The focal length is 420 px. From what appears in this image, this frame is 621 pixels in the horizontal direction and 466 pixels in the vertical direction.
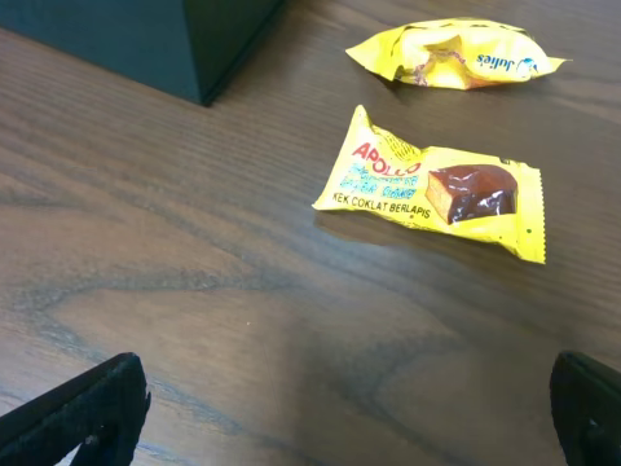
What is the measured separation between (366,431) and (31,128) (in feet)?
0.702

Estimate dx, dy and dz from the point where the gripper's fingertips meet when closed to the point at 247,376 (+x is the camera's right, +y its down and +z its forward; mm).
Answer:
(-32, 23, 76)

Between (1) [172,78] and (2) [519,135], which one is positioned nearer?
(1) [172,78]

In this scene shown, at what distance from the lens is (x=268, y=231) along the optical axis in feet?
0.663

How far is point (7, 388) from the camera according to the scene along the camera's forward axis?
164 mm

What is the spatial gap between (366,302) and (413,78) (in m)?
0.140

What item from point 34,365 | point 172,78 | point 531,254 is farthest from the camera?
point 172,78

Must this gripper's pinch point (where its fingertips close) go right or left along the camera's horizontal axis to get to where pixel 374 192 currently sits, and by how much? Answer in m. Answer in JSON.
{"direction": "right", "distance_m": 0.023}

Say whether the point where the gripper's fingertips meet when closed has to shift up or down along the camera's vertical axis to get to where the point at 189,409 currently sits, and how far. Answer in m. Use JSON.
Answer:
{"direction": "down", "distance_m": 0.033}

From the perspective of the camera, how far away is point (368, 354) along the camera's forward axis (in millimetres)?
178

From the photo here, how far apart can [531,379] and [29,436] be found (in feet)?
0.593

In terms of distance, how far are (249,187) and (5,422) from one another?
0.501 ft

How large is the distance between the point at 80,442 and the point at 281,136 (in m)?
0.176

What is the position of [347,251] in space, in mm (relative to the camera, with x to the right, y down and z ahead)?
(18, 9, 200)

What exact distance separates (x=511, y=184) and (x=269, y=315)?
5.05 inches

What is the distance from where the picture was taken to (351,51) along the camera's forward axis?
26.2 centimetres

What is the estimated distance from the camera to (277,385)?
0.559ft

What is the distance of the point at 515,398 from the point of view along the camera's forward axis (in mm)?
173

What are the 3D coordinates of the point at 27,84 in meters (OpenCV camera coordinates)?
(-0.149, -0.078, 0.231)

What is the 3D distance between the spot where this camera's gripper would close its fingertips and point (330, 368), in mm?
83

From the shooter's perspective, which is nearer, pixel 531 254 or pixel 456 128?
pixel 531 254

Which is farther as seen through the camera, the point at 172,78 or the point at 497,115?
the point at 497,115

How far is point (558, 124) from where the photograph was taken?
9.86 inches

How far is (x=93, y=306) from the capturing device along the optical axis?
0.180 metres

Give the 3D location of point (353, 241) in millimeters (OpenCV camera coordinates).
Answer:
(21, 4, 203)

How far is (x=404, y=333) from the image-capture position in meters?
0.183

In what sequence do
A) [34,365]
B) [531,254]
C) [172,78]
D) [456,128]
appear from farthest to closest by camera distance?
[456,128] → [172,78] → [531,254] → [34,365]
